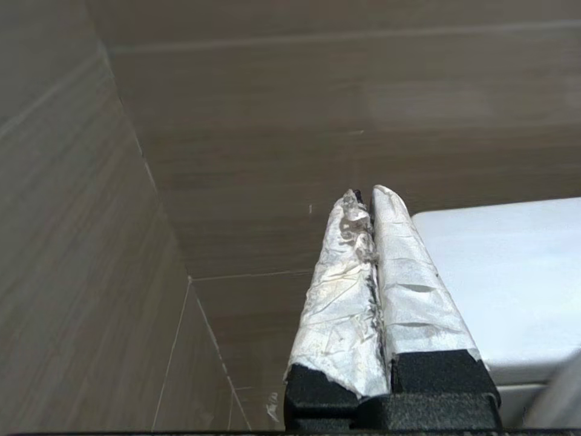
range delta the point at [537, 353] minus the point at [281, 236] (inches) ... -12.0
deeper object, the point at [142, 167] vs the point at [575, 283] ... point at [142, 167]
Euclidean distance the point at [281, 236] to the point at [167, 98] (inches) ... 8.8
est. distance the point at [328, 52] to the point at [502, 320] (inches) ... 12.0
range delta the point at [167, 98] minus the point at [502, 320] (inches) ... 6.9
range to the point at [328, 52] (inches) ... 16.0
